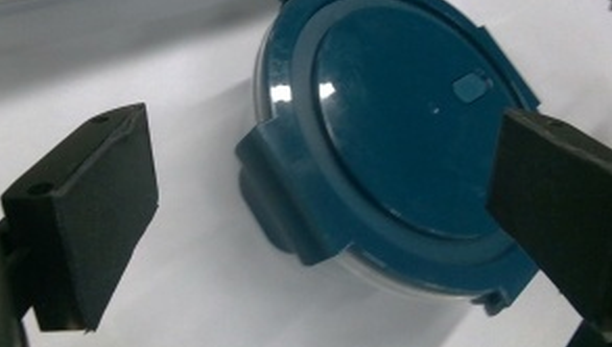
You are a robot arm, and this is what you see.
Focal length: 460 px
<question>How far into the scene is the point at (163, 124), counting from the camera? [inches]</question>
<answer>Approx. 8.1 in</answer>
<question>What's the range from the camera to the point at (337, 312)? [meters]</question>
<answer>Approx. 0.212 m</answer>
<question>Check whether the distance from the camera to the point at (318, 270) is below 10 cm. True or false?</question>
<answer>False</answer>
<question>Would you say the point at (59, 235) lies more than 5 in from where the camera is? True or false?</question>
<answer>False</answer>
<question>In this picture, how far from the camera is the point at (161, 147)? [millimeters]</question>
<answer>Approx. 203 mm</answer>
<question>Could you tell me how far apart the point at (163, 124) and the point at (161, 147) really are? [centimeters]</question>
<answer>Approx. 1.2 cm</answer>
